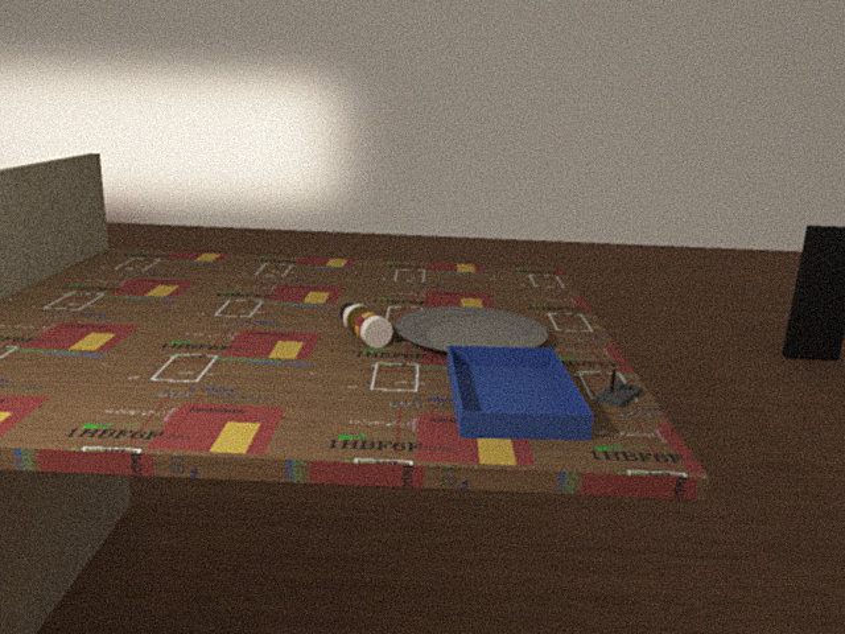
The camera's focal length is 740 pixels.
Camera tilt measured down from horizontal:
17 deg
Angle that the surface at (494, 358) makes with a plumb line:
0 deg
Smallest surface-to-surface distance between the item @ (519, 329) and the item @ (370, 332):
0.011 m
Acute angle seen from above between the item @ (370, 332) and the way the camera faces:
29 deg
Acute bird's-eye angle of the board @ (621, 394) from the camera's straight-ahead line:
38 deg
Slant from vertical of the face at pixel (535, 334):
75 deg
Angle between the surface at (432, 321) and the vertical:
75 deg
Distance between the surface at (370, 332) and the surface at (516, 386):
0.240 m
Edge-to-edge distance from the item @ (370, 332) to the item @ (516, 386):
0.111 m
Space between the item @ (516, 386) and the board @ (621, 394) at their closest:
0.036 m
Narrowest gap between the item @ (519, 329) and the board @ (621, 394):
0.136 m
